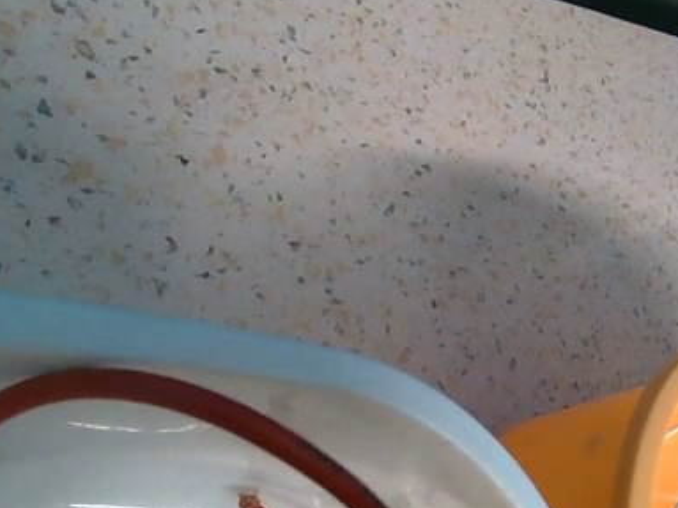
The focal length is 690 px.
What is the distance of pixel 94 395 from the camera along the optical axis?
0.244 ft

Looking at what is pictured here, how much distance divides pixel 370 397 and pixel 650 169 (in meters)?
0.221

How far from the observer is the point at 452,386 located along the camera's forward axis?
0.584 feet

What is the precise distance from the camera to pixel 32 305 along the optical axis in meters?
0.069

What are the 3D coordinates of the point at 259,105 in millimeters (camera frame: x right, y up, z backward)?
(-19, 36, -173)

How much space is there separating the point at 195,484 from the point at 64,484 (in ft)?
0.073

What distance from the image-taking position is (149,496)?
0.123m

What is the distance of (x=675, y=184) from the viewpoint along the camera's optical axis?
27.3cm

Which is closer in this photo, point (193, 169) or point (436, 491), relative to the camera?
point (436, 491)

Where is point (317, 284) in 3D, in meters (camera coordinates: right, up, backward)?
(-0.005, -0.007, -0.166)

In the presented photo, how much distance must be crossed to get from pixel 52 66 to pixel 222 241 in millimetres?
49

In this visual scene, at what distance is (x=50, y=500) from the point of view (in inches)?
4.54

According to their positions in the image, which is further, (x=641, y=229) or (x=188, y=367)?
(x=641, y=229)

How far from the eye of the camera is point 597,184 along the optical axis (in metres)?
0.242

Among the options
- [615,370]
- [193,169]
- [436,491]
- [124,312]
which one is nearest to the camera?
[124,312]

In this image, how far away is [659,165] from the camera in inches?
10.62

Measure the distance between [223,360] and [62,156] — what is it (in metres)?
0.084

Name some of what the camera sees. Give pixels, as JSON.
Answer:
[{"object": "red cable", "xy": [197, 397]}]
